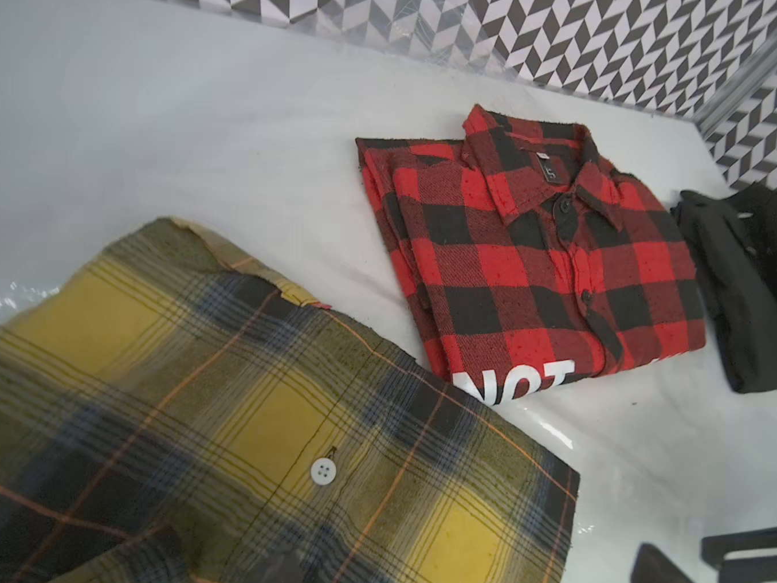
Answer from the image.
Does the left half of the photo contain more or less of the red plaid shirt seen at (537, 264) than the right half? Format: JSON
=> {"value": "less"}
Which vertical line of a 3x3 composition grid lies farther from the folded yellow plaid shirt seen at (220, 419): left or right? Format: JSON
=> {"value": "right"}
